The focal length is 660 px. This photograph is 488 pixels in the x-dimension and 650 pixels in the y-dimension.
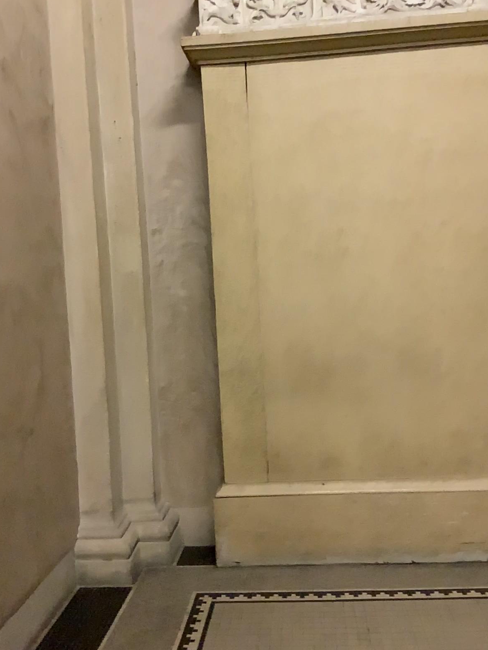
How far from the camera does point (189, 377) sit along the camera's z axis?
12.1ft

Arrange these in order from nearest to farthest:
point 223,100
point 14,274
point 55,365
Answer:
1. point 14,274
2. point 55,365
3. point 223,100

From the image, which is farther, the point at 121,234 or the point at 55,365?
the point at 121,234

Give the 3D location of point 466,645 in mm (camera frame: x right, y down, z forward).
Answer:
(847, 1218, 2564)

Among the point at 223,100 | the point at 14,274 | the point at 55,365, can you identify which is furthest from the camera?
the point at 223,100

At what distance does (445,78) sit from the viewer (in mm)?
3206

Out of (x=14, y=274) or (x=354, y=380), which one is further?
(x=354, y=380)

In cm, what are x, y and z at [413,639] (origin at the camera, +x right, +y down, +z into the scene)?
(66, 123, 263)

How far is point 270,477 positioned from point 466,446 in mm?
997

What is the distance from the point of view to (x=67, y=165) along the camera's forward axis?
10.6ft

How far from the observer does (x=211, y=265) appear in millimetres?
3382

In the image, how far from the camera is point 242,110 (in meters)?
3.30

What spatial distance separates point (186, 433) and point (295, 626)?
1233mm

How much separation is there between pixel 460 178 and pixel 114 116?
1788mm

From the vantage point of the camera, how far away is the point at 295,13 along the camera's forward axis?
10.7 ft

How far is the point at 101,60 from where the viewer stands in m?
3.36

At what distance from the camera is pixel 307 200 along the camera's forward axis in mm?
3312

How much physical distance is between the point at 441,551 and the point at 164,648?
144 centimetres

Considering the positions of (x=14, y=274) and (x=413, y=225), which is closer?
(x=14, y=274)

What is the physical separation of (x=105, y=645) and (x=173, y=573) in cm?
66

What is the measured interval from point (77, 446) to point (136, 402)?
1.30 ft

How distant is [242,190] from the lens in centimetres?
333

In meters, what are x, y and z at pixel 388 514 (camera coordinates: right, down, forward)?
(0.72, 0.94, 3.34)
